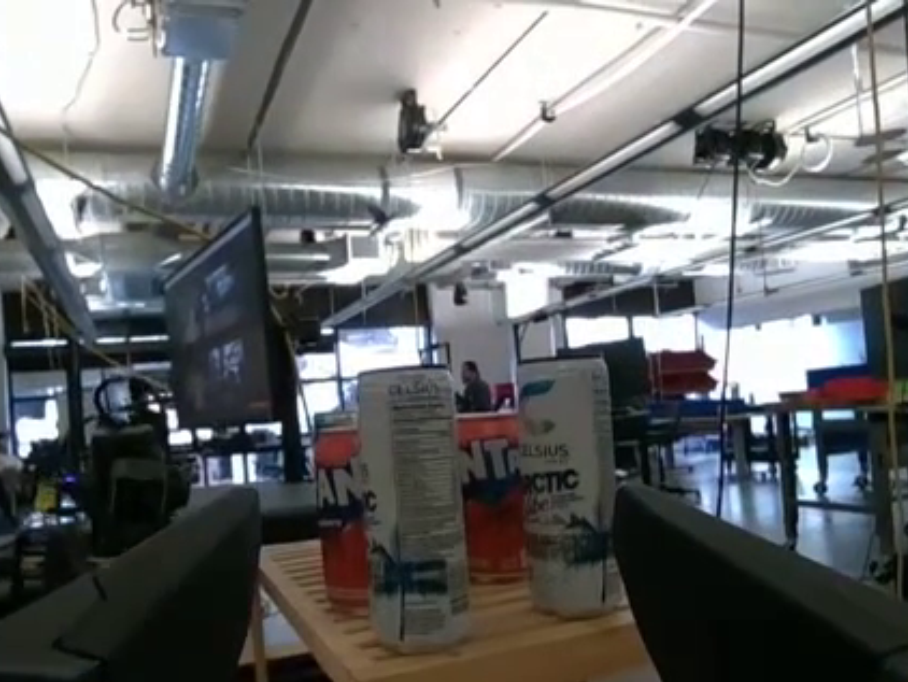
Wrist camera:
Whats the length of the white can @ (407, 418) 15.3 cm.
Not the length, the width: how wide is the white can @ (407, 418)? 5.1 cm.
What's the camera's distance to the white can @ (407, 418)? 37.9 cm.
